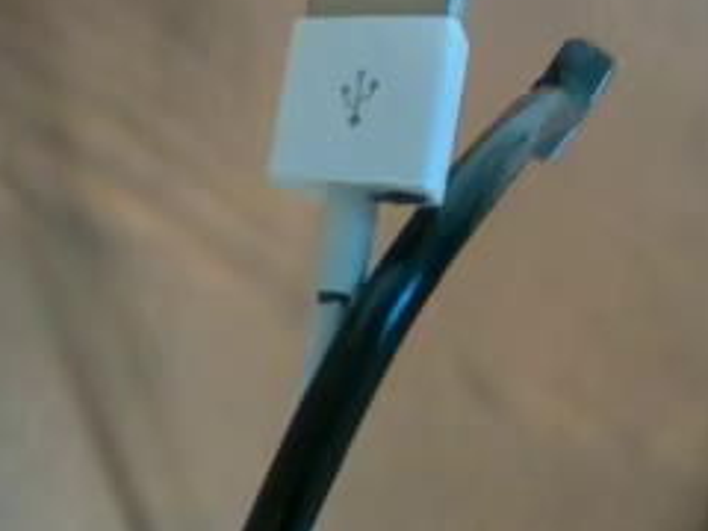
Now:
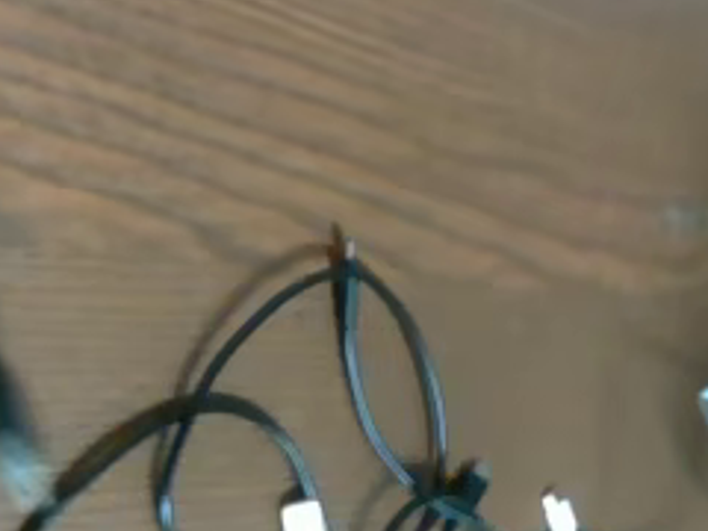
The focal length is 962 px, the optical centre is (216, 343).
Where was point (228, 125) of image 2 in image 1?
[510, 269]
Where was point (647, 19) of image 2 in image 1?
out of view
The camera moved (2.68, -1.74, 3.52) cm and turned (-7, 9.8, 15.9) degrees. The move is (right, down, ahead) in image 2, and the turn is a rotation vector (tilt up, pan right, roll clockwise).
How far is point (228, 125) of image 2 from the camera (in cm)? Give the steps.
In image 1: (510, 269)
Lens distortion: small
With the camera's turn undone = (510, 269) rotated by (7, -9.8, -15.9) degrees = (297, 100)
Parallax in x = 297 - 228 = 69 px
Pixels from centre = 297 - 216 = 81 px
Depth = (focal length × move right - pixels from centre × move ahead) / parallax = (962 × 2.68 - 81 × 3.52) / 69 = (2578.16 - 285.12) / 69 = 2293.04 / 69 = 33.2 cm
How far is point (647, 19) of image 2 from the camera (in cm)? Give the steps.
In image 1: out of view, so can't triangulate
Depth ≈ 49.1 cm
